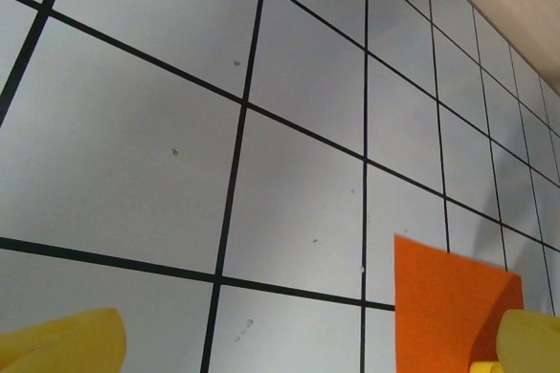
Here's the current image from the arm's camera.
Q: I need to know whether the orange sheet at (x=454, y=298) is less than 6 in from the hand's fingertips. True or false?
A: False.
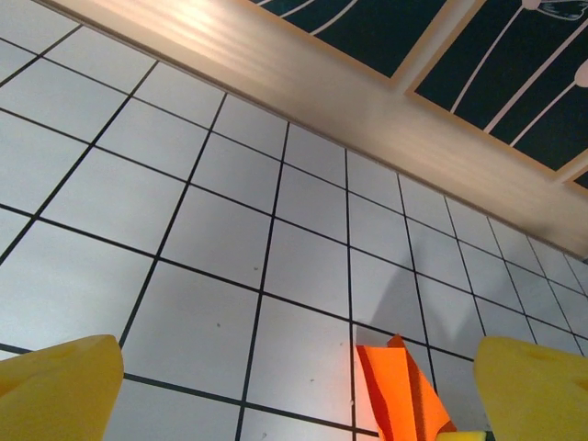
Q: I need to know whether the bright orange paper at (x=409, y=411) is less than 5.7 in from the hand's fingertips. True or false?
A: False.
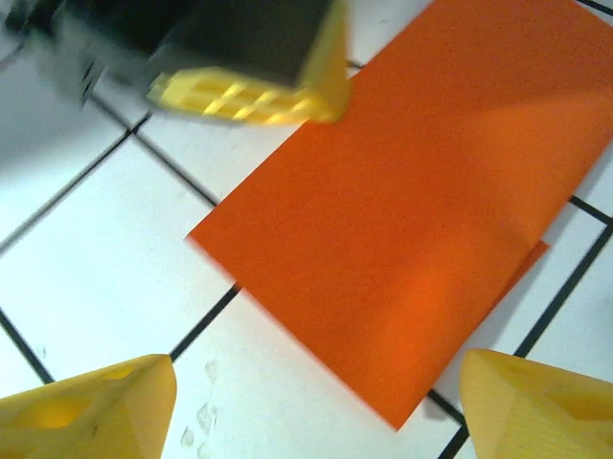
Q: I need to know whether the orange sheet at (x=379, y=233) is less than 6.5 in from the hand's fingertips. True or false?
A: True.
